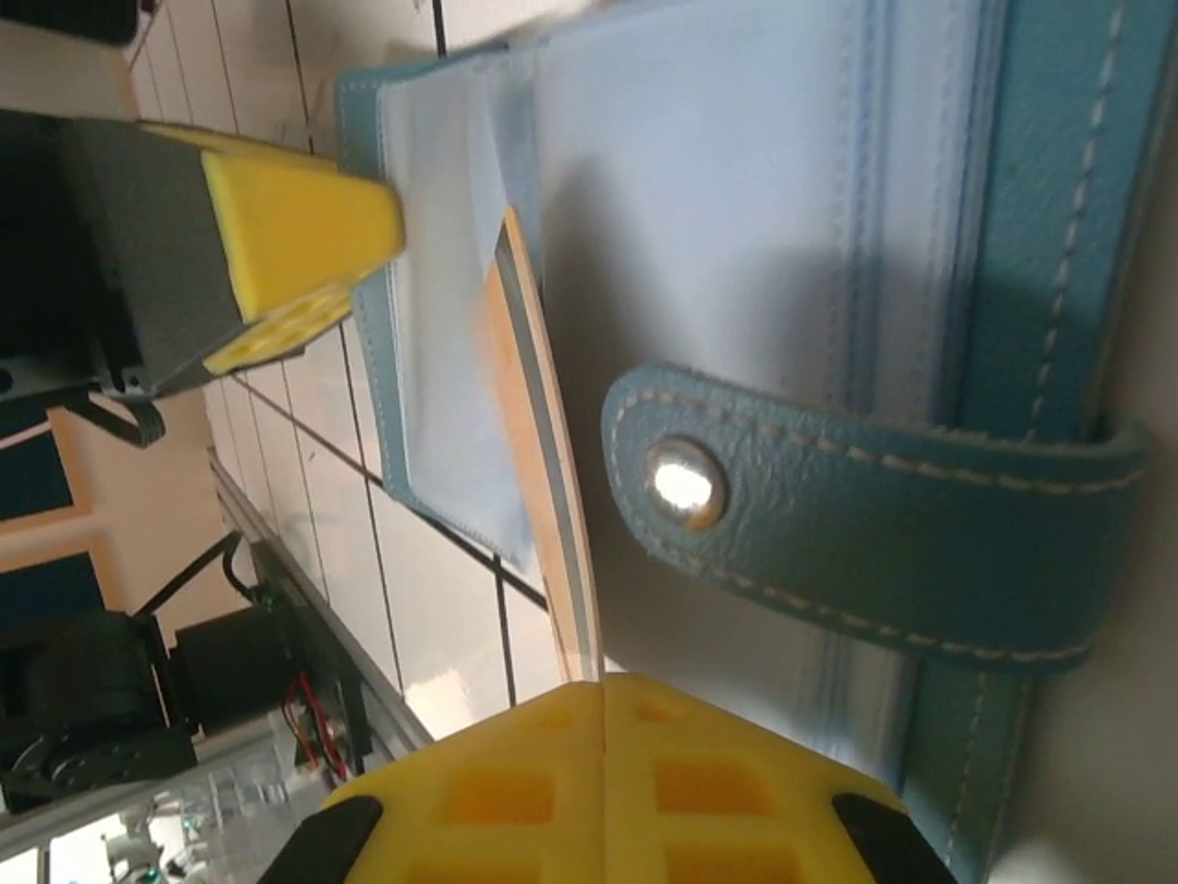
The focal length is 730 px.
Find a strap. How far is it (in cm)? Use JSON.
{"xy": [967, 547], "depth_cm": 6.3}
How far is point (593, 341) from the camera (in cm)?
12.7
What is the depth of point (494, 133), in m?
0.130
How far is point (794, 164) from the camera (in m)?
0.085
